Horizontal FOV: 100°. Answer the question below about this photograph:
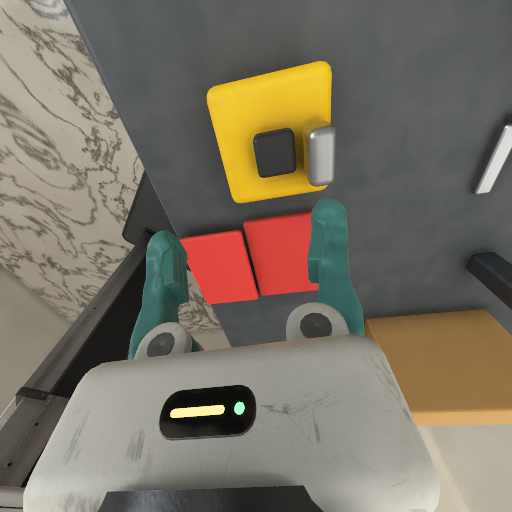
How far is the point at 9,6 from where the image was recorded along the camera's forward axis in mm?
723

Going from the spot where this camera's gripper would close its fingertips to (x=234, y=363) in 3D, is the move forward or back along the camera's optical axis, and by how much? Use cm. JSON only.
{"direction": "back", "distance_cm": 7.5}

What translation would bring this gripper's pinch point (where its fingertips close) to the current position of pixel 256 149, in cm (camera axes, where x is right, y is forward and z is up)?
(0.7, 3.4, 6.3)

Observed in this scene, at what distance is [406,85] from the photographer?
19.2 cm

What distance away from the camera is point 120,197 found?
113.9 centimetres

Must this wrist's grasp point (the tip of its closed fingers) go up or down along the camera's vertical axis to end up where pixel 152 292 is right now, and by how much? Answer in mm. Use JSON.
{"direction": "down", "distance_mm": 30}

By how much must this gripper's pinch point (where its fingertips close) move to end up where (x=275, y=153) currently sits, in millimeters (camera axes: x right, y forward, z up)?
(21, 35, 60)

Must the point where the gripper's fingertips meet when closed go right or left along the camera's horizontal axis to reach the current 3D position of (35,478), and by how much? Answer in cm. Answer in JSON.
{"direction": "left", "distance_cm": 3.4}

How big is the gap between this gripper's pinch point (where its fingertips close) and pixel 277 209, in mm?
157

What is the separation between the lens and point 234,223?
283 millimetres

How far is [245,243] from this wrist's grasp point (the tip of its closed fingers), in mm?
180

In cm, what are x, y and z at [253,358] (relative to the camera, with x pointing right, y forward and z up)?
(-0.1, 4.7, -2.2)

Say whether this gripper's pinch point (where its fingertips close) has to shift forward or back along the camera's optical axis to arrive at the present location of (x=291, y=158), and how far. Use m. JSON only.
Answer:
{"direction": "forward", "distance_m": 0.037}

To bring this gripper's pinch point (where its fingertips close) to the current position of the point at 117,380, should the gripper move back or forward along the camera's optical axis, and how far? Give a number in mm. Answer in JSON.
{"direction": "back", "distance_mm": 73}

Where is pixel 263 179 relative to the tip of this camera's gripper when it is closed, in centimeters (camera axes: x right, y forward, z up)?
(1.3, 6.4, 5.2)

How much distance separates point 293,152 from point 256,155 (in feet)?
0.089

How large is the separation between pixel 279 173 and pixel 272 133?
28 mm

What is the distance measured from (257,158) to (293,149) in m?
0.027

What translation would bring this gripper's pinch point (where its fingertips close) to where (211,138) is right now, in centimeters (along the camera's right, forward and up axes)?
(-3.9, 9.9, 10.6)

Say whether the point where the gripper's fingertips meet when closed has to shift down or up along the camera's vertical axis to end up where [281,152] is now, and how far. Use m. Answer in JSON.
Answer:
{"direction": "up", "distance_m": 0.061}
